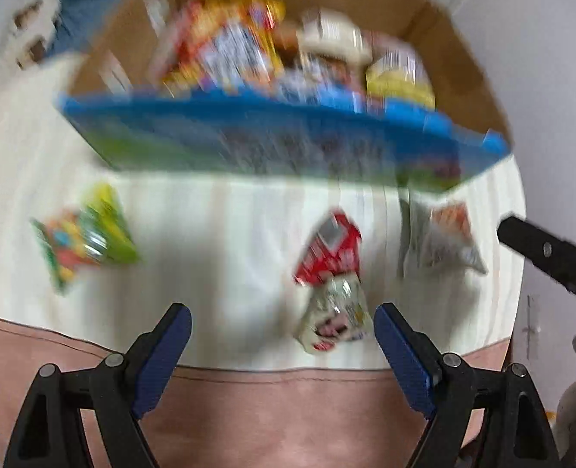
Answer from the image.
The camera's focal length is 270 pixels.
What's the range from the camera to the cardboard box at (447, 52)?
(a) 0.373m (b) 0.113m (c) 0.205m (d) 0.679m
c
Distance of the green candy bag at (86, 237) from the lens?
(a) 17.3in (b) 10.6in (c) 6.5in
c
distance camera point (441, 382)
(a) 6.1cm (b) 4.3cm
a
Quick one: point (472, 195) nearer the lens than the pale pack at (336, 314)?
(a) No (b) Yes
a
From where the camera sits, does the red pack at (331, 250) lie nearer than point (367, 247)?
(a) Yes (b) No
a
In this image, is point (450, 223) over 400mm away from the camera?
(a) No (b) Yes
a
